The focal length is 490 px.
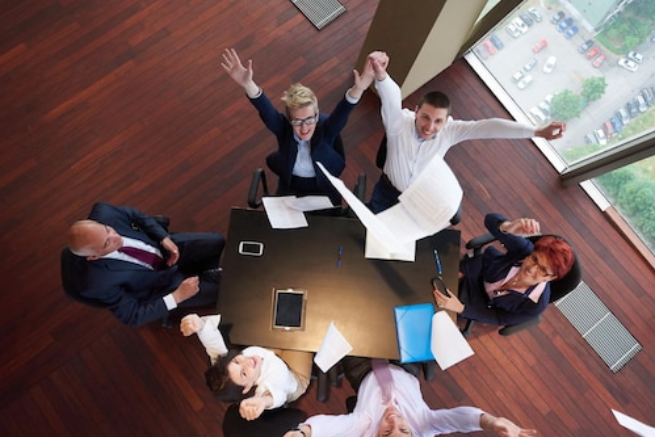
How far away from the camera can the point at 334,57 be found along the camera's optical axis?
4.09 metres

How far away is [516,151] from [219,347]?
2.81 m

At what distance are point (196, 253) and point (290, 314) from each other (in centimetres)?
82

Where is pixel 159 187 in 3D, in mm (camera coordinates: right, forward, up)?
(-1239, 3725, 231)

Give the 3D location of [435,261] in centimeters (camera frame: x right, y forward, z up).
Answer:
(58, 259, -23)

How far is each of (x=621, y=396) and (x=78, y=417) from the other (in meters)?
3.69

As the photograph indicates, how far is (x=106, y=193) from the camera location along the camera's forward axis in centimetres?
369

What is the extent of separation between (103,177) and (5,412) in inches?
65.9

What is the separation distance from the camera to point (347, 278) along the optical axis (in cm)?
256

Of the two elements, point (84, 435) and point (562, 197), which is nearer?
point (84, 435)

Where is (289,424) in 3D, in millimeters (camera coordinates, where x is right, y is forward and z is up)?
(-176, 2288, -965)

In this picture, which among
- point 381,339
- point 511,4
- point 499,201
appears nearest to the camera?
point 381,339

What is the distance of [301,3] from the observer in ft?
13.8

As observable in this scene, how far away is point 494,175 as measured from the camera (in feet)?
12.6

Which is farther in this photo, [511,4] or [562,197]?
[562,197]

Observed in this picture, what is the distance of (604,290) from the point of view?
358cm

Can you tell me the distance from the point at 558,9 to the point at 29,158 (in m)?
3.90

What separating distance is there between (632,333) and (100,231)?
141 inches

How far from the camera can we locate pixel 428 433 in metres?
2.39

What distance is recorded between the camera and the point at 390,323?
8.13 feet

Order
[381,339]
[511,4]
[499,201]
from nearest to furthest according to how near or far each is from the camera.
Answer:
[381,339] → [511,4] → [499,201]

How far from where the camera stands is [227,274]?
2.57 m

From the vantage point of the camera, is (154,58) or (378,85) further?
(154,58)
